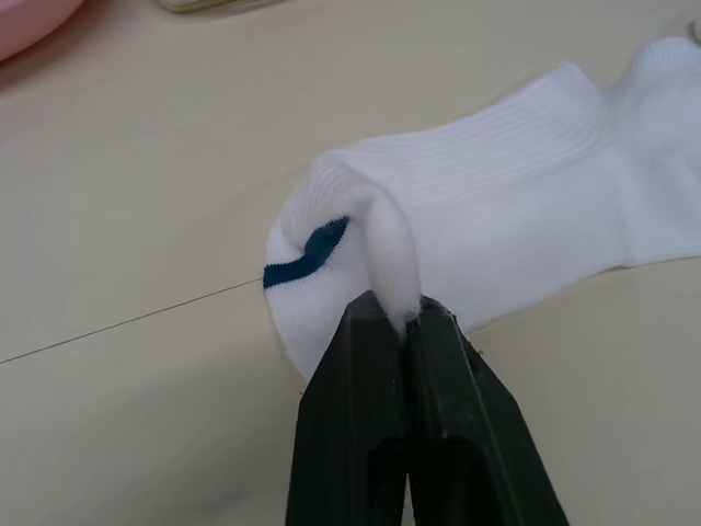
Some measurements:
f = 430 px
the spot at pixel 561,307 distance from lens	12.4 cm.
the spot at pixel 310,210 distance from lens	11.6 cm.
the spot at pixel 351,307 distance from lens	7.7 cm.
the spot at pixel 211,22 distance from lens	23.5 cm.
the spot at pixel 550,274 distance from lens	12.3 cm.
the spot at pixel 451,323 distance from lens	7.3 cm.
